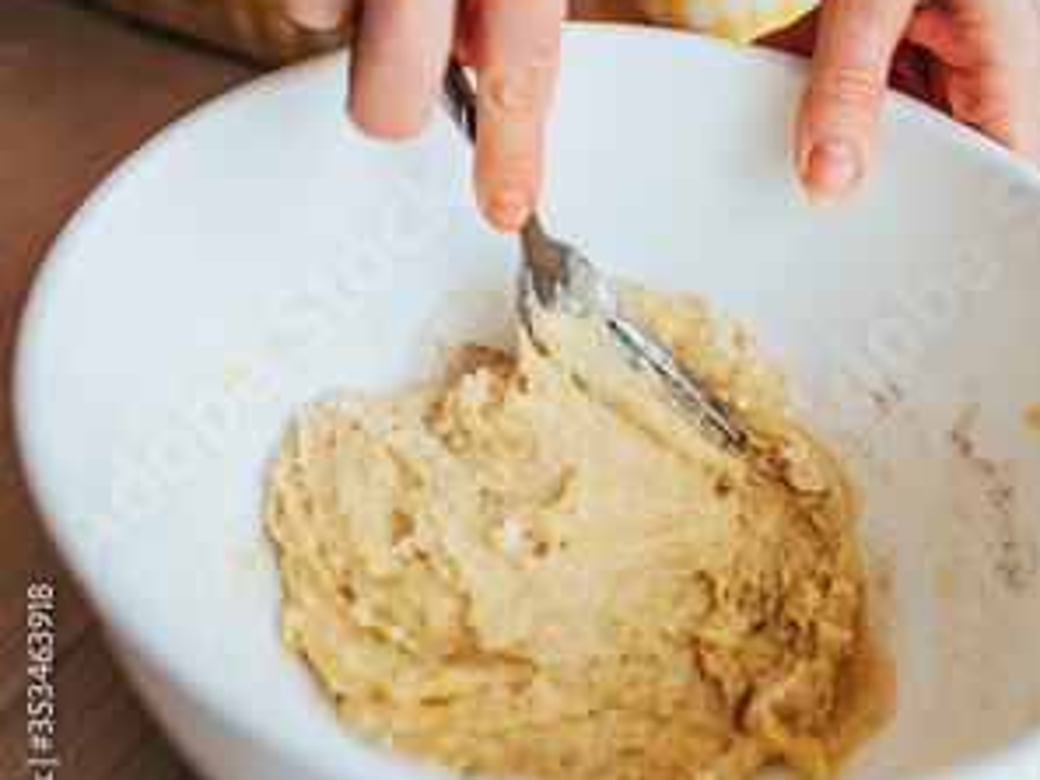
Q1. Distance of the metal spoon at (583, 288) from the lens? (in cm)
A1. roughly 56.4 cm

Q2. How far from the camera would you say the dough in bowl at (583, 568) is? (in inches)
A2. roughly 20.6 in

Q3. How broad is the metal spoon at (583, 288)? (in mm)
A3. roughly 22 mm

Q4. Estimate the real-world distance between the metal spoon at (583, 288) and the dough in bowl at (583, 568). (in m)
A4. roughly 0.073 m

